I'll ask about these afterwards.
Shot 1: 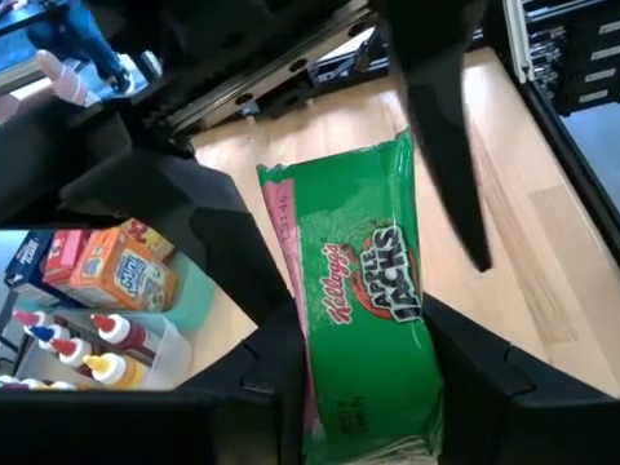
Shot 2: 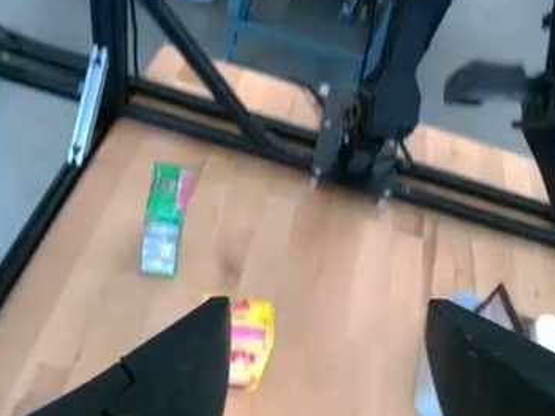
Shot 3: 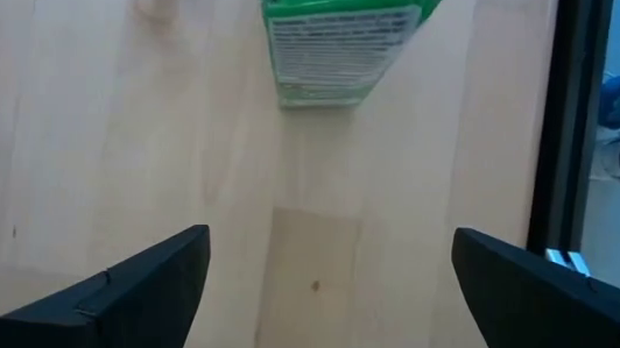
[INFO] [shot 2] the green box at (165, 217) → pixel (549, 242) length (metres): 0.587
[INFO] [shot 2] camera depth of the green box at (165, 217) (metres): 0.523
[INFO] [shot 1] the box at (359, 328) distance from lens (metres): 0.080
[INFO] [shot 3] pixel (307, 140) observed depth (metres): 0.204
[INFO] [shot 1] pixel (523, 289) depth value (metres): 0.426
